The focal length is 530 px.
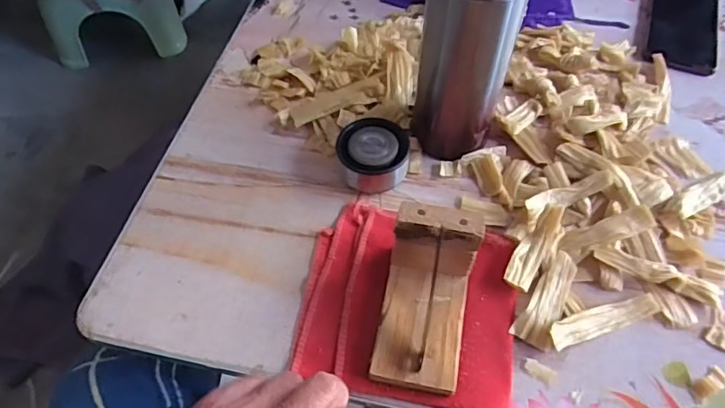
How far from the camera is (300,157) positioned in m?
0.508

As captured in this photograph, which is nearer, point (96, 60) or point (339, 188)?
point (339, 188)

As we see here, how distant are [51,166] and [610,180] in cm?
111.7

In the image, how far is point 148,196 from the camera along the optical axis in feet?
1.580

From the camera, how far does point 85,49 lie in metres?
1.316

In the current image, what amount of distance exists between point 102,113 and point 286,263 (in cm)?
99.9

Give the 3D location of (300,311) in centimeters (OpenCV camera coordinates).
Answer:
(-4.9, 8.4, 41.3)

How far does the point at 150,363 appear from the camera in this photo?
45.7 cm

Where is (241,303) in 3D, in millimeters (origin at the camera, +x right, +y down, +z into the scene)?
(-97, 80, 422)

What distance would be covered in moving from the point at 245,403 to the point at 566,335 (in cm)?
23.9

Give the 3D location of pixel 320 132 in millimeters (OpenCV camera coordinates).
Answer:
(-41, -70, 517)

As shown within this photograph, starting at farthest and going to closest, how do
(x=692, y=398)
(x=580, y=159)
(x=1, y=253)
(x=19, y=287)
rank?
(x=1, y=253)
(x=19, y=287)
(x=580, y=159)
(x=692, y=398)

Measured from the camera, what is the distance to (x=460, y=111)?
0.467 metres

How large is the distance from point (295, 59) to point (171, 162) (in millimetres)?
182

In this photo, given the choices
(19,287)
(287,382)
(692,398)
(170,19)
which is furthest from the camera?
(170,19)

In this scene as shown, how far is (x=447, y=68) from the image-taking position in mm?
435

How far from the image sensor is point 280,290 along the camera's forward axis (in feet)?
1.404

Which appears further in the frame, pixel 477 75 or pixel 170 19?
pixel 170 19

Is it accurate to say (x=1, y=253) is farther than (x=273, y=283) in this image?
Yes

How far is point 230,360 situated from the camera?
1.297ft

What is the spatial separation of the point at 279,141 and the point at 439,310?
23.5cm

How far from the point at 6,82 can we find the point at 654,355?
153.5 cm

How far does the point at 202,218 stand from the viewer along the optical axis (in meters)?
0.467
